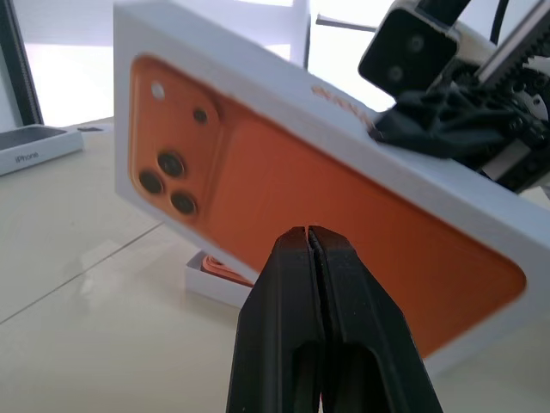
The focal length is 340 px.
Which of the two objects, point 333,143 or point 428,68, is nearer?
point 333,143

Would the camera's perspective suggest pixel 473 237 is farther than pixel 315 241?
Yes

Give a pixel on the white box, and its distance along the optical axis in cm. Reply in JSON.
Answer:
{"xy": [205, 282], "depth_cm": 25.2}

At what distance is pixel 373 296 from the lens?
0.064 metres

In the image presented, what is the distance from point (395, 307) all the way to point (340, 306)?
0.012 metres

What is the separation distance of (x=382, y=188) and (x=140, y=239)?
0.881ft

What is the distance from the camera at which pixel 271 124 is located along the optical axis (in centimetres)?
12.1

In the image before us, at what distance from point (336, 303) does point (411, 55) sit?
14.9 cm

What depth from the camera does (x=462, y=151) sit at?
12.3 cm

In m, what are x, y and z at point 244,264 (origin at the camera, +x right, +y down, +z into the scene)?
(-0.014, 0.026, 0.155)

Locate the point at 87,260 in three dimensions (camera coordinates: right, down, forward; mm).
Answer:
(-164, 45, 291)

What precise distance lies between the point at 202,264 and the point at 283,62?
0.160 metres

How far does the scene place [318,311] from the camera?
61 mm

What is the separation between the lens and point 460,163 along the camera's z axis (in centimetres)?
13.5

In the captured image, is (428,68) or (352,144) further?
(428,68)

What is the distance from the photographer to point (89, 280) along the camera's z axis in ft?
0.882

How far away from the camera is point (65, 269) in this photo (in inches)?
10.97

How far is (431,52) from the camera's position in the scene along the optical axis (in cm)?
15.9
